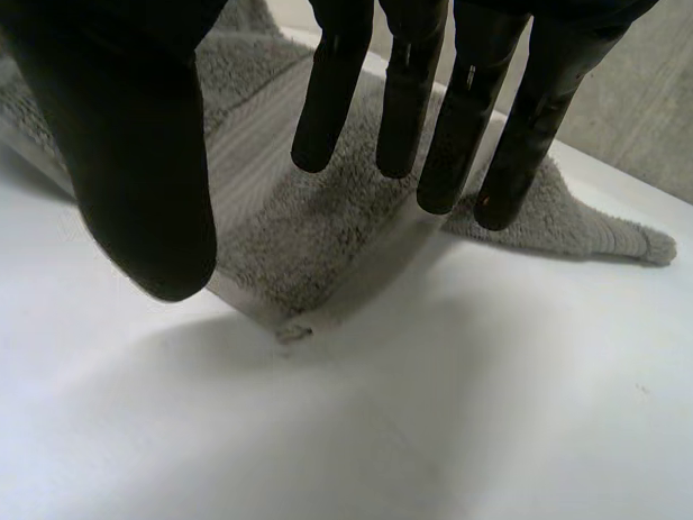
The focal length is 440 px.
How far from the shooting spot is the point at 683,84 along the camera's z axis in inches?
19.29

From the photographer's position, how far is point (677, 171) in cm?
50.7

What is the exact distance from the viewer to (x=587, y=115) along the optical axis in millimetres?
566

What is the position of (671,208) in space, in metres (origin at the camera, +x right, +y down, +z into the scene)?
(0.345, -0.055, 0.469)

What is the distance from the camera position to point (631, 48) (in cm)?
51.9

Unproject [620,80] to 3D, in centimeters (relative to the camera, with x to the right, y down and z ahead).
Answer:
(33.2, -21.8, 53.3)

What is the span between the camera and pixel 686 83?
48.8 cm

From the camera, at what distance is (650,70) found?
50.9 centimetres

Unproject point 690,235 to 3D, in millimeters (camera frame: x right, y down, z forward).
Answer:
(316, -23, 406)

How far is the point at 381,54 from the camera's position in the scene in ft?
2.606

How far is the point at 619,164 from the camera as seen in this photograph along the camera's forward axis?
550mm

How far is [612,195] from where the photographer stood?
1.487ft
